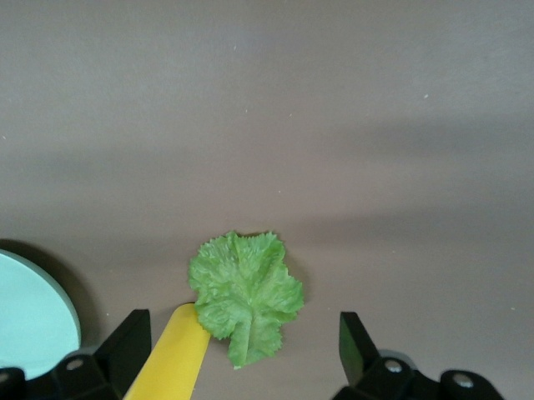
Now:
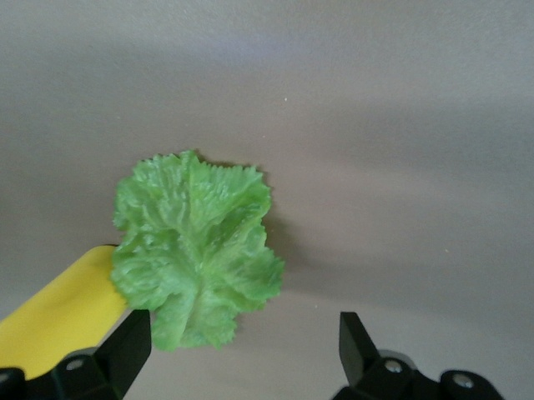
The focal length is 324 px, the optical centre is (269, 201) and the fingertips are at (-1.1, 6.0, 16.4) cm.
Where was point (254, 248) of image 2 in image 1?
[282, 278]
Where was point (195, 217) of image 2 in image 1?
[244, 269]
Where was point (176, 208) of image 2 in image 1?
[230, 267]
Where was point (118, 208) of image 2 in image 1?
[193, 276]
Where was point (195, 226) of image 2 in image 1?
[244, 275]
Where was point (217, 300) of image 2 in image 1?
[266, 320]
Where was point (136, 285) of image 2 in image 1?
[215, 321]
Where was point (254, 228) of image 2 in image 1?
[279, 267]
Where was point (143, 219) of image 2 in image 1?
[210, 279]
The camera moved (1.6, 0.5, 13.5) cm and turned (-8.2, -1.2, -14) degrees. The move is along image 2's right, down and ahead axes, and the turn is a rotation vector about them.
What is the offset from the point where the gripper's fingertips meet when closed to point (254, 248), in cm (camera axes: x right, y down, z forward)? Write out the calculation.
Match in image 1: (282, 278)
Lens distortion: small, but the shift is too small to rely on once the turn is undone
Estimated depth ≈ 19.0 cm
Right of the camera = (x − centre x) × depth ÷ focal length = (254 − 269) × 19.0 ÷ 324 = -0.9 cm
Down from the camera = (y − centre y) × depth ÷ focal length = (248 − 201) × 19.0 ÷ 324 = 2.8 cm
From the fingertips = (right, down, depth) − fingertips = (-0.9, 2.8, 19.0) − (-1.1, 6.0, 16.4) = (0.2, -3.2, 2.6) cm
Would closing now pinch that exact spot? no
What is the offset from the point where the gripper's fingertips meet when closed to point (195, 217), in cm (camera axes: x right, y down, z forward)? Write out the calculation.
Match in image 1: (244, 269)
Lens distortion: small
Corrected for the turn = (244, 269) rotated by (8.2, 1.2, 14) degrees = (241, 215)
Disparity in x = 241 − 195 = 46 px
Pixels from centre = 241 − 269 = -28 px
Depth = (focal length × move right − pixels from centre × move ahead) ÷ disparity = (324 × 1.6 − (-28) × 13.5) ÷ 46 = (518.4 − (-378)) ÷ 46 = 896.4 ÷ 46 = 19.5 cm
Right of the camera = (x − centre x) × depth ÷ focal length = (195 − 269) × 19.5 ÷ 324 = -4.5 cm
Down from the camera = (y − centre y) × depth ÷ focal length = (217 − 201) × 19.5 ÷ 324 = 1.0 cm
From the fingertips = (right, down, depth) − fingertips = (-4.5, 1.0, 19.5) − (-1.1, 6.0, 16.4) = (-3.4, -5.0, 3.1) cm
Would closing now pinch that exact spot? no
